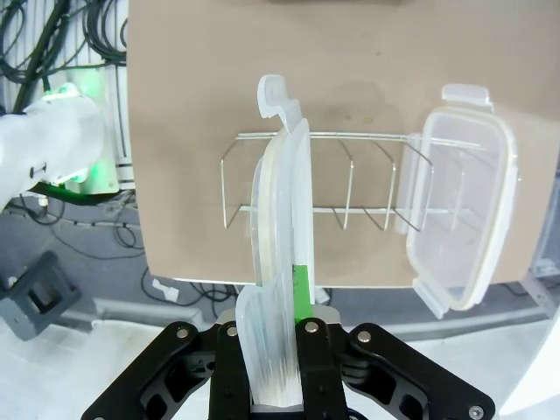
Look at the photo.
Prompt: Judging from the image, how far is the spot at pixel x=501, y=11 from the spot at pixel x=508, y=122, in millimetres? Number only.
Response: 148

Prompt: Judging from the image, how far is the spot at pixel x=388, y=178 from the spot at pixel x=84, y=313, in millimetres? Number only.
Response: 1907

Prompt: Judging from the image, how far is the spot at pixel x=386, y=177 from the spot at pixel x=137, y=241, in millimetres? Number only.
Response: 1323

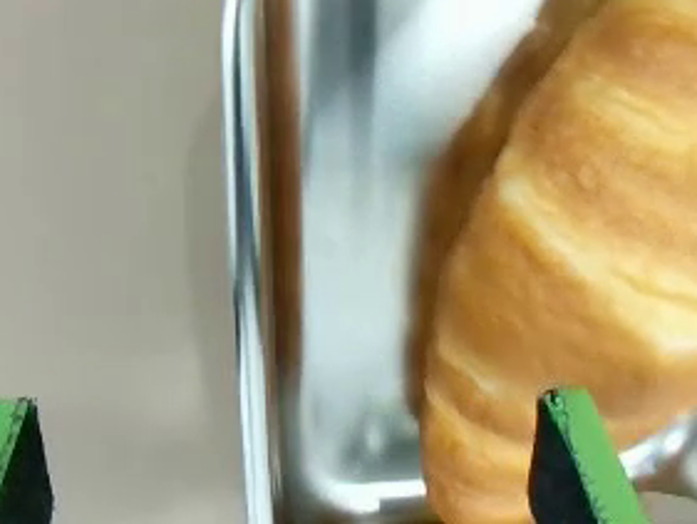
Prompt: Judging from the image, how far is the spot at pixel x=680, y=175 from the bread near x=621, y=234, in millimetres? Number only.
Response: 14

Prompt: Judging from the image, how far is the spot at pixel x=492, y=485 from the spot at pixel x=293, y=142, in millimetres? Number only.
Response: 85

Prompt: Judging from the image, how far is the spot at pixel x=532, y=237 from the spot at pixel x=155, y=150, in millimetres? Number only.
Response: 77

